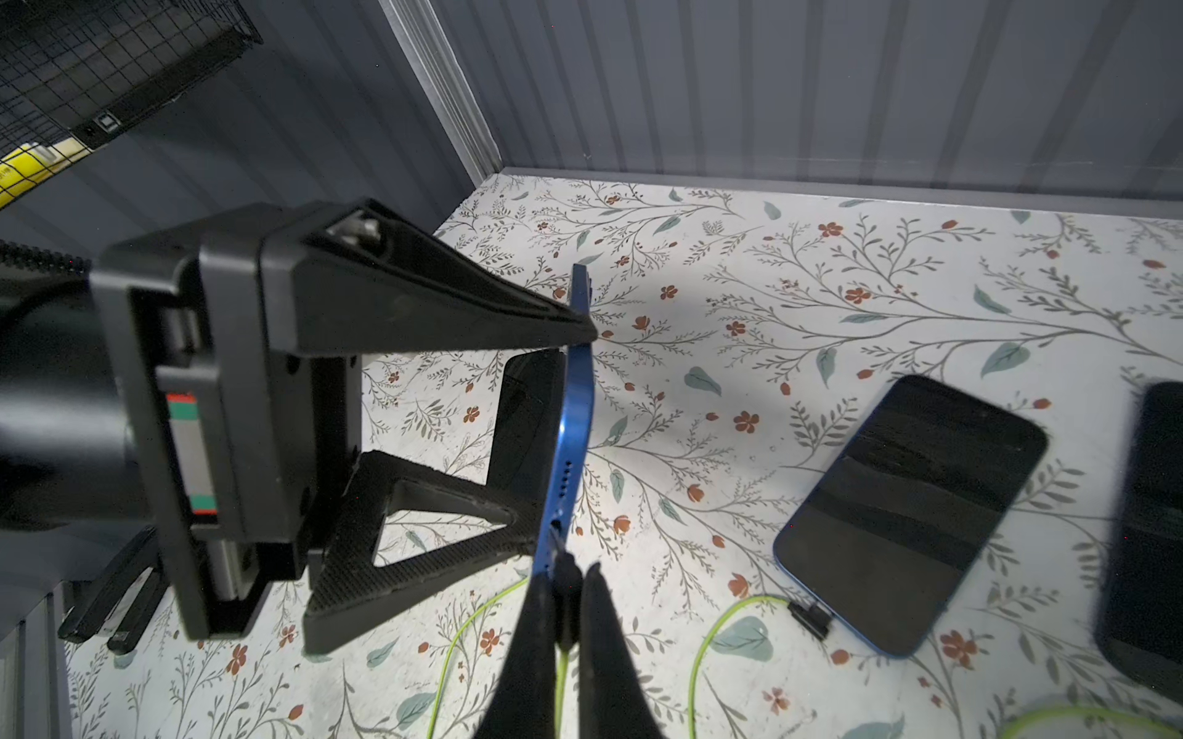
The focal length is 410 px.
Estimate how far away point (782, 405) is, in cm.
28.9
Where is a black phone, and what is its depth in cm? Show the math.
Pixel: (881, 542)
Edges: (833, 613), (975, 398)
Span in pixels = √((975 − 833)² + (613 − 398)²) = 258 px
Actual span ≈ 14.8 cm
Depth = focal length × actual span ÷ span in pixels = 410 × 14.8 ÷ 258 = 23.5 cm
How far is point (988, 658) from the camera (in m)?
0.191
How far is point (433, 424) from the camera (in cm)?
39.5
